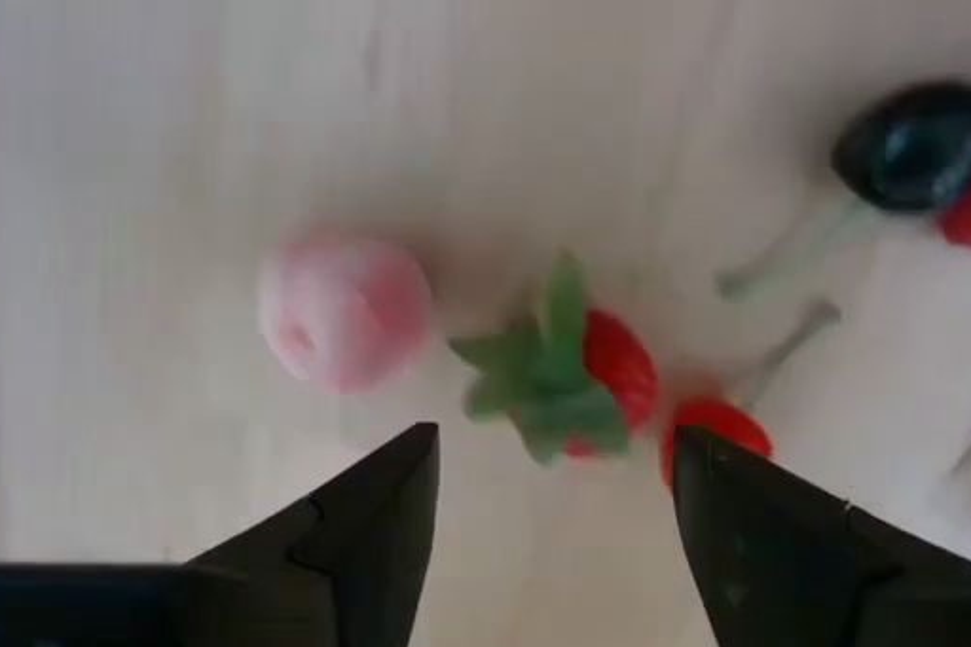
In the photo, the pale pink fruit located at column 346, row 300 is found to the left of the gripper.
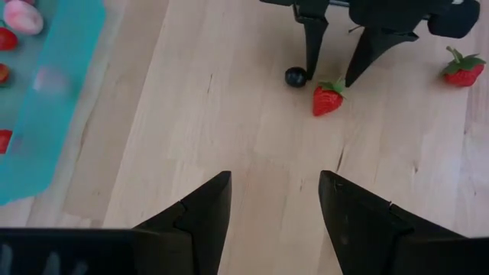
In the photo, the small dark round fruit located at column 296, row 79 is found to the right of the gripper.
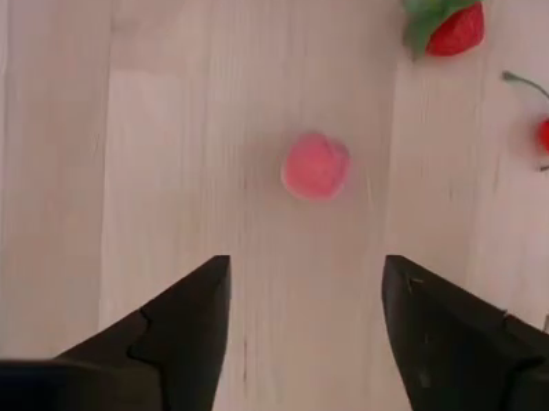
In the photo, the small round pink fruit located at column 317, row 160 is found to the right of the gripper.
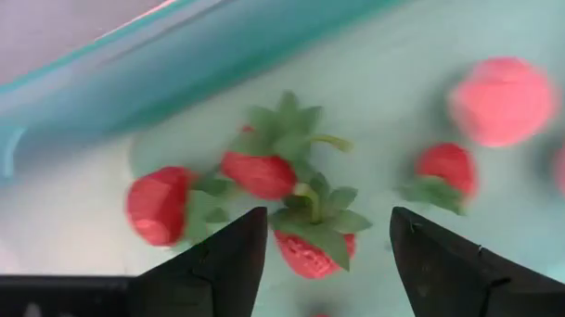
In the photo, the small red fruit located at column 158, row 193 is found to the left of the gripper.
